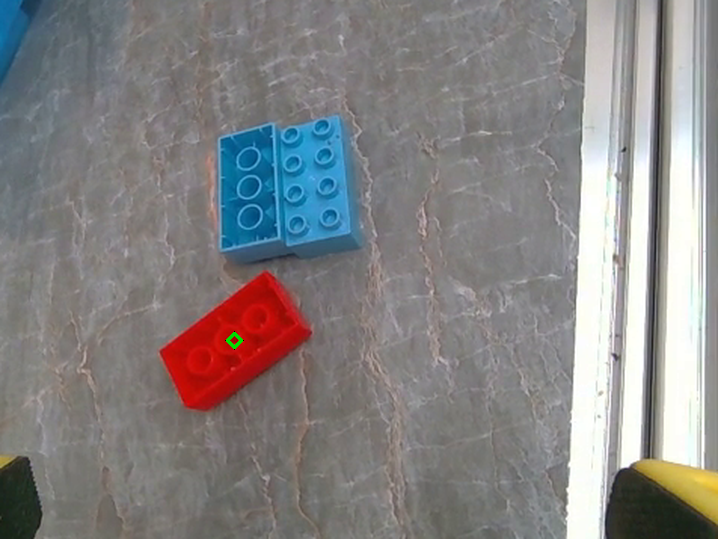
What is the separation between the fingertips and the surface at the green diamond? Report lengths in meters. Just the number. 0.184
